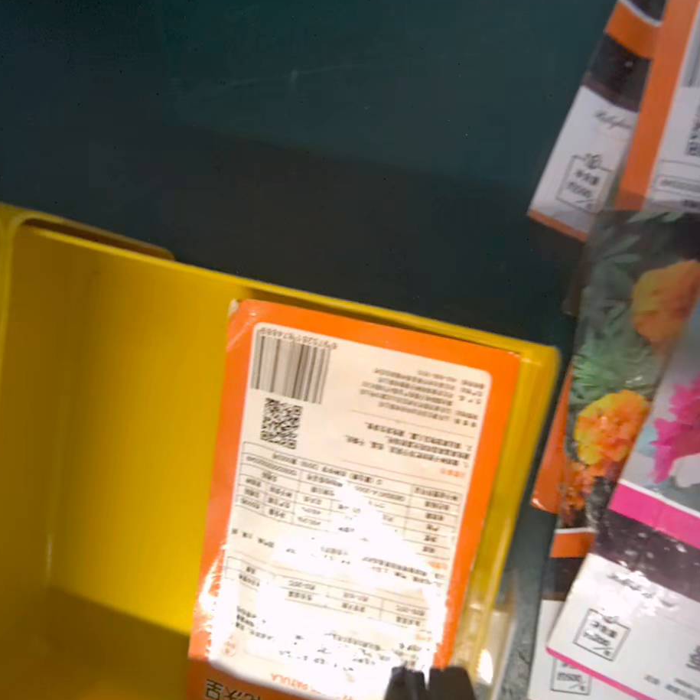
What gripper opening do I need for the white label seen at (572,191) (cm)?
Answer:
2.3cm
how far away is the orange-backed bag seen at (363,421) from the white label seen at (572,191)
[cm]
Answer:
10.8cm
